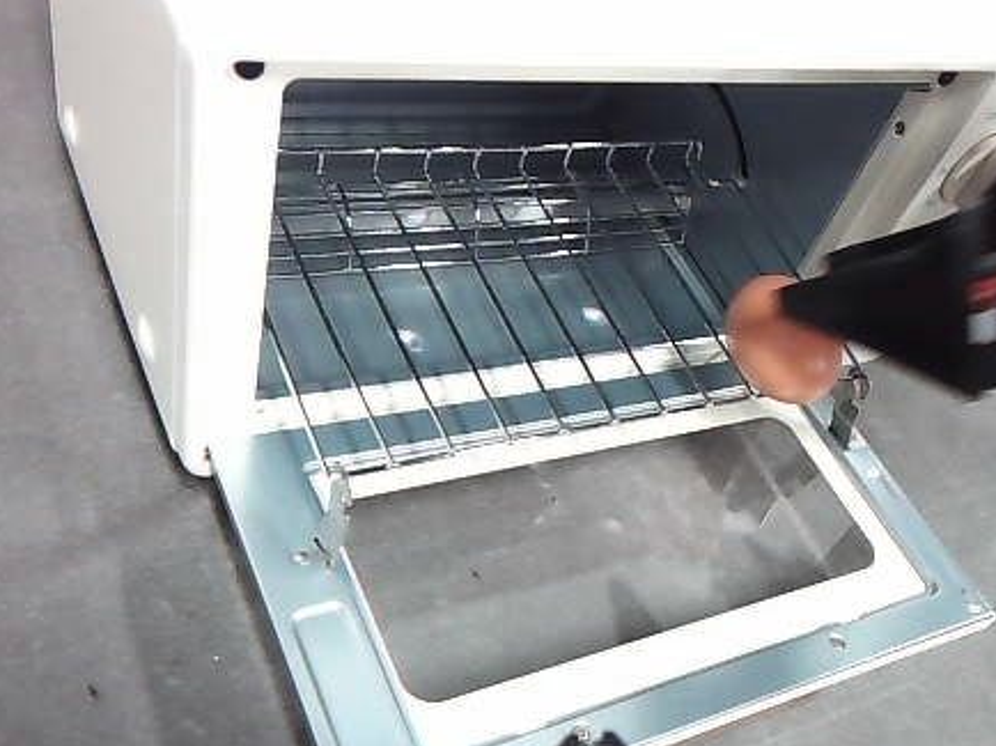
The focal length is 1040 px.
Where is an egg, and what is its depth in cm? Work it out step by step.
Position in the image: (788, 359)
Endpoints: (739, 287), (821, 393)
Size in pixels = √((821 − 739)² + (393 − 287)²) = 134 px
Physical size ≈ 5.3 cm
Depth = focal length × physical size / size in pixels = 1040 × 5.3 / 134 = 41.1 cm
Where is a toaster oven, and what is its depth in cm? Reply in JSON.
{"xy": [430, 228], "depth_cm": 51.9}
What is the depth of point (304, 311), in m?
0.463
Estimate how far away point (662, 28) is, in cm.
32.3
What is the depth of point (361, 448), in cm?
40.5
